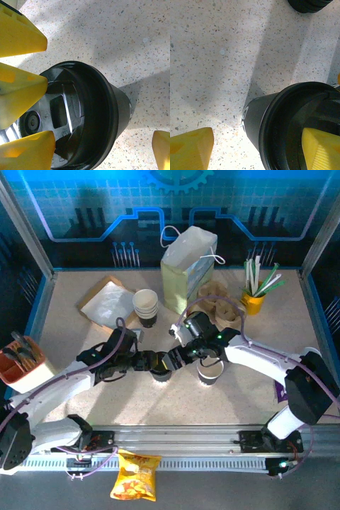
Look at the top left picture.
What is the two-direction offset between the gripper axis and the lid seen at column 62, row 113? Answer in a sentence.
The alignment correction needed for the lid seen at column 62, row 113 in the tool frame is 0.029 metres left and 0.013 metres up.
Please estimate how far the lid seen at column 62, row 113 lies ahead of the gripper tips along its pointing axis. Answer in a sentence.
Ignoring sideways offset, the lid seen at column 62, row 113 is ahead of the fingertips along the gripper's pointing direction by 0.010 metres.
